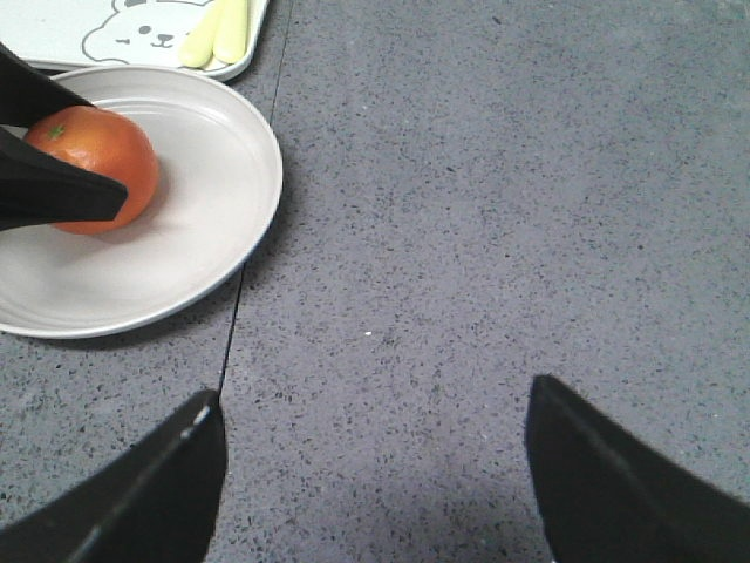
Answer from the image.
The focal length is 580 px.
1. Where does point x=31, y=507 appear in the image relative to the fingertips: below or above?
In the image, point x=31, y=507 is below the fingertips.
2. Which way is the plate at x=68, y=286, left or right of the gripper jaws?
For the plate at x=68, y=286, it's left.
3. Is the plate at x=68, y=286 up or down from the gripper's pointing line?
You'd move down.
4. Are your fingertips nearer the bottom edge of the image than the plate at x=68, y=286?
Yes.
